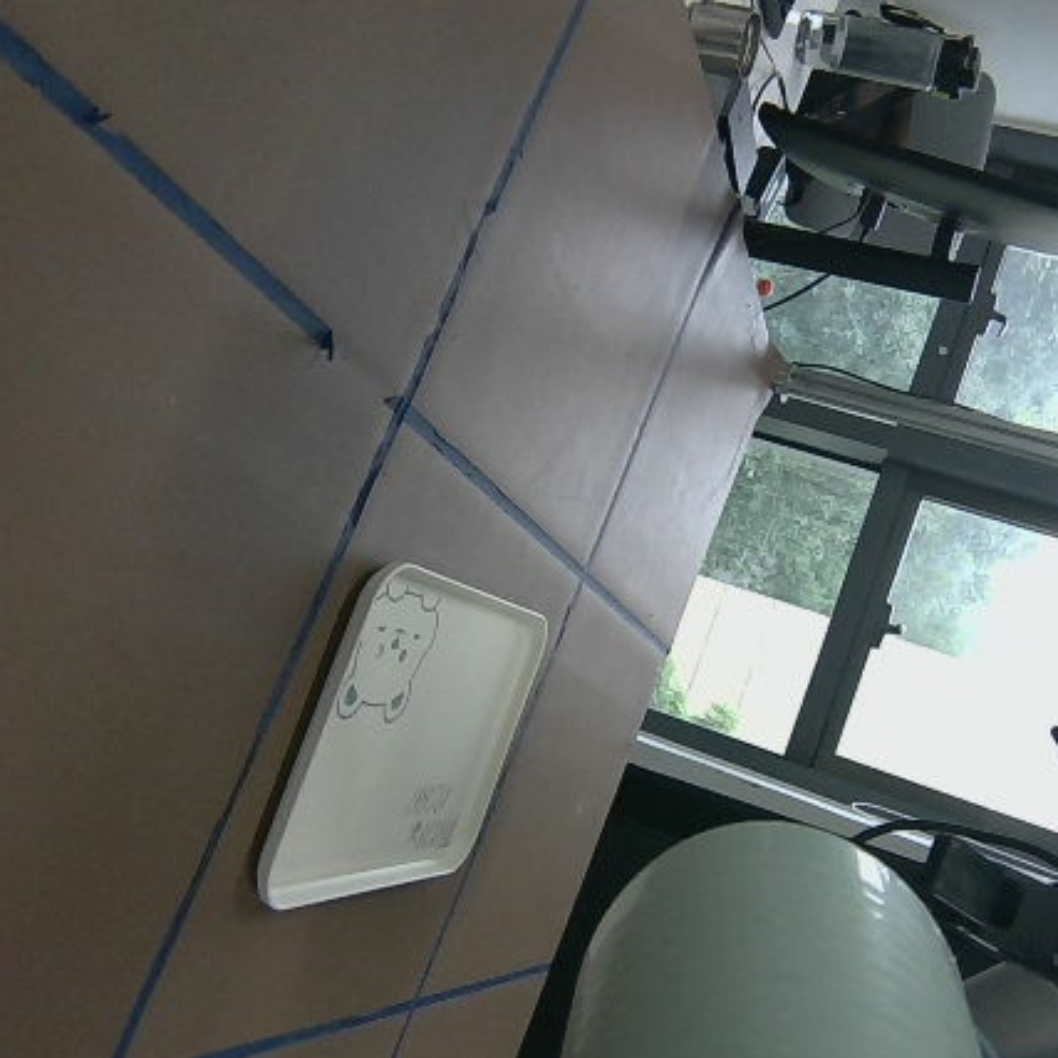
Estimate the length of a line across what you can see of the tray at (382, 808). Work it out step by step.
Real span ~ 22.6 cm
Opposite edges: (351, 894), (464, 584)
Apparent span = sqrt((464 - 351)**2 + (894 - 584)**2) = 330 px
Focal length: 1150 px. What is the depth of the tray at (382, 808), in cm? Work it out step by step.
Distance from the camera = focal length * real span / apparent span = 1150 * 22.6 / 330 = 78.8 cm
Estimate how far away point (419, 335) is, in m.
0.67
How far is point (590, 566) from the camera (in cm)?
107.0
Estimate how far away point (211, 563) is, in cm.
55.3
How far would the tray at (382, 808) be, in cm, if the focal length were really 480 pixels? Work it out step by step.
Distance from the camera = focal length * real span / apparent span = 480 * 22.6 / 330 = 32.9 cm
